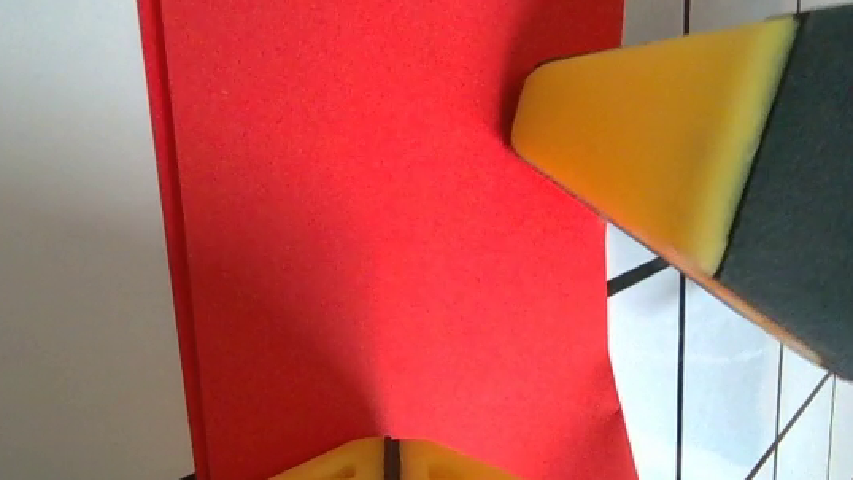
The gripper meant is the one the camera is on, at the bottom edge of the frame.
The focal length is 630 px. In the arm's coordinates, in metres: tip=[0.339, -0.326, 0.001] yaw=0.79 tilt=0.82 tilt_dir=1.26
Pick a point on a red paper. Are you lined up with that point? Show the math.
Red paper: at (382, 277)
Where the gripper would land if it went straight down: (390, 471)
Gap right in the image: about -0.005 m
Gap up in the image: about 0.030 m
Image right, in the arm's axes = (cos(yaw), sin(yaw)) = (cos(0.79), sin(0.79)) = (0.704, 0.710)
Image up, in the arm's axes = (-sin(yaw), cos(yaw)) = (-0.710, 0.704)
Move = gap right * image right + gap up * image up = -0.005 * (0.704, 0.710) + 0.030 * (-0.710, 0.704) = (-0.025, 0.018) m
New position = tip + move = (0.339, -0.326) + (-0.025, 0.018) = (0.314, -0.308) m
Length of the move = sqrt((-0.025)^2 + 0.018^2) = 0.031 m
Lined up (within 0.02 m)? 0.031 >= 0.02, so no
